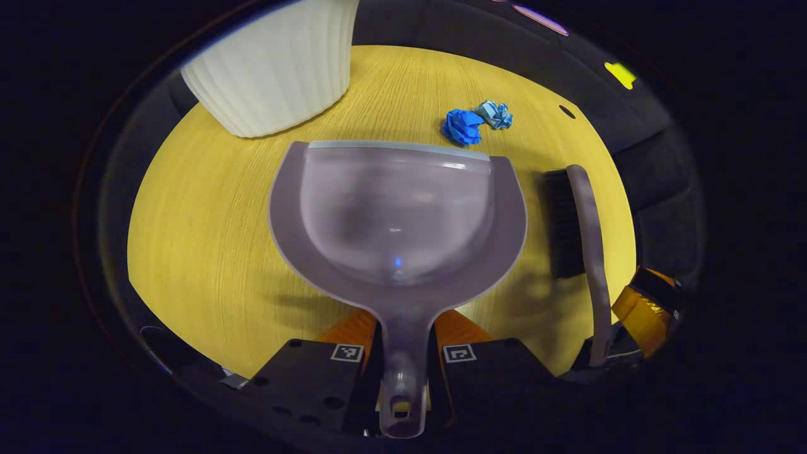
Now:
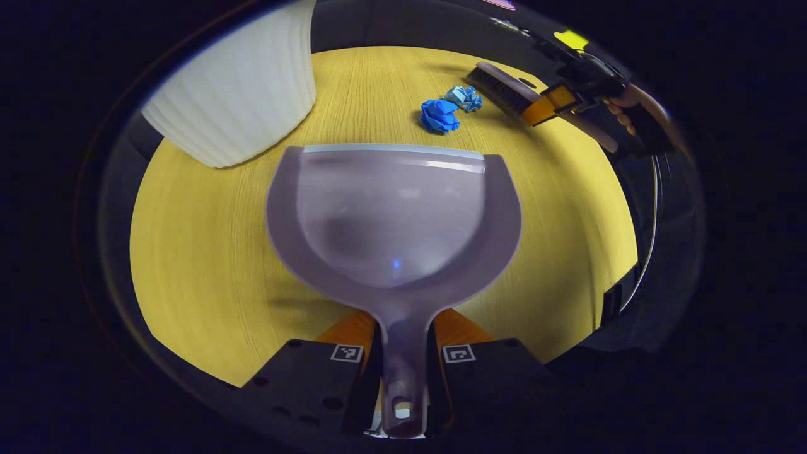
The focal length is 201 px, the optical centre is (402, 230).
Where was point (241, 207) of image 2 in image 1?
[249, 178]
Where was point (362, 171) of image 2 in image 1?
[369, 166]
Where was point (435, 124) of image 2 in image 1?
[456, 135]
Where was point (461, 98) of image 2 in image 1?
[491, 114]
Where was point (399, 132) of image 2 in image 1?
[418, 135]
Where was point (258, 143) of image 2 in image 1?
[281, 121]
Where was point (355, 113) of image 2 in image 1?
[381, 110]
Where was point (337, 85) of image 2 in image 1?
[373, 79]
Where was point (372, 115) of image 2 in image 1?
[397, 115]
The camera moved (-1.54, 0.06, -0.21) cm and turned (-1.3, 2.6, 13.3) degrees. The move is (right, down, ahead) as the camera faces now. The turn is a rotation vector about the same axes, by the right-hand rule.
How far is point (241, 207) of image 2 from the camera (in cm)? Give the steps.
In image 1: (249, 178)
Lens distortion: too large to triangulate
Depth by eye ~ 15.4 cm
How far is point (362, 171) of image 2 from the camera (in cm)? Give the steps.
In image 1: (369, 166)
Lens distortion: too large to triangulate
Depth by eye ~ 15.9 cm
